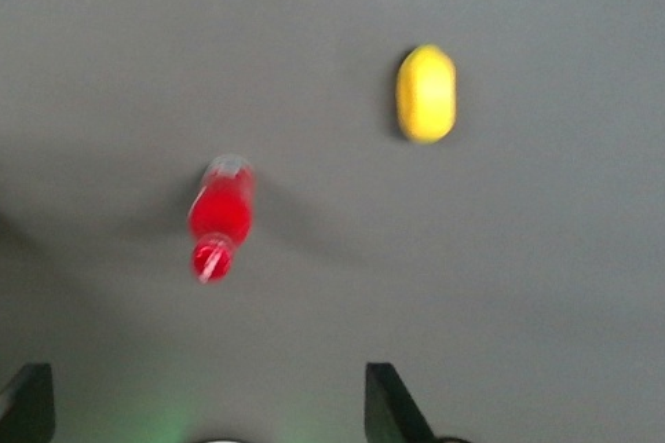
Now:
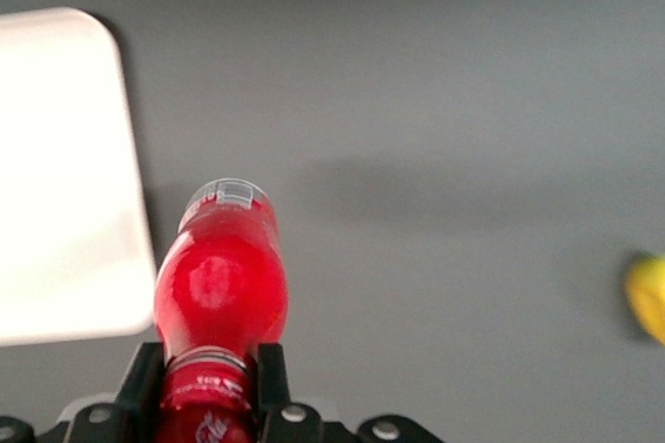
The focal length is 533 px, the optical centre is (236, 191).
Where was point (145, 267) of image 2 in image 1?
out of view
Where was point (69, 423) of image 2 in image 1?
on the gripper
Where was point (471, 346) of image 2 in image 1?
[246, 94]
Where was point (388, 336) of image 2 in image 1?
[174, 61]
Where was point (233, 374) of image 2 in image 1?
moved
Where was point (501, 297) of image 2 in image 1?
[282, 54]
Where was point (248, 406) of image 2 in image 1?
moved
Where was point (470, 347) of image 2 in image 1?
[244, 95]
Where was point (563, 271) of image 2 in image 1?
[341, 45]
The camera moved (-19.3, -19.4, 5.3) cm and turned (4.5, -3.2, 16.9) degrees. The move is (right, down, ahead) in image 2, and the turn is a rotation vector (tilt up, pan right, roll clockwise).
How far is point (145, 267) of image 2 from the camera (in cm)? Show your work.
In image 1: out of view, so can't triangulate
Depth ≈ 44.7 cm
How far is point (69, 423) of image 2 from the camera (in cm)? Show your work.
In image 1: it moves with the camera, so can't triangulate
Depth ≈ 10.7 cm
